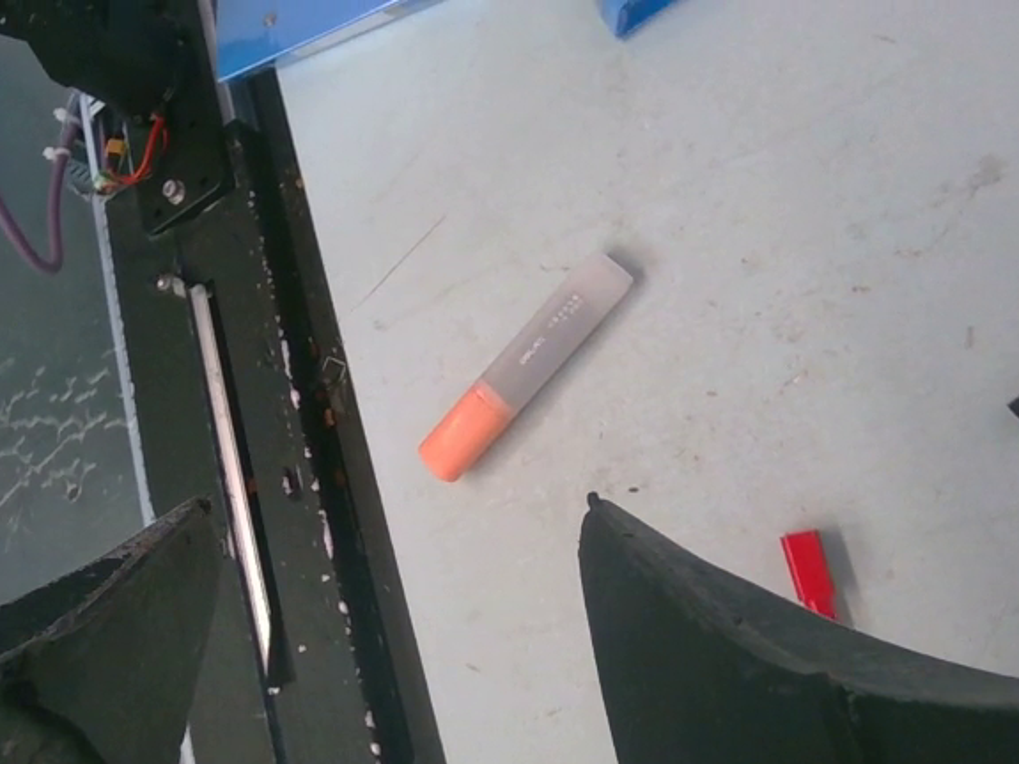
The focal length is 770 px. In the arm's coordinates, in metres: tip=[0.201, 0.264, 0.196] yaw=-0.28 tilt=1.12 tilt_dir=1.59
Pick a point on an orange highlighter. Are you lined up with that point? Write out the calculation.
Orange highlighter: pixel (525, 362)
Where the gripper would land, going straight down: (641, 523)
Gap right in the image ≈ -0.041 m
Gap up in the image ≈ 0.068 m
Image right, in the arm's axes = (cos(yaw), sin(yaw)) = (cos(-0.28), sin(-0.28)) = (0.961, -0.276)
Image up, in the arm's axes = (-sin(yaw), cos(yaw)) = (0.276, 0.961)
Move = gap right × image right + gap up × image up = -0.041 × (0.961, -0.276) + 0.068 × (0.276, 0.961) = (-0.021, 0.077) m
Goal = tip + move = (0.201, 0.264) + (-0.021, 0.077) = (0.180, 0.341) m
Distance to move = √((-0.021)² + 0.077²) = 0.080 m
Lined up (within 0.02 m)? 0.080 ≥ 0.02, so no
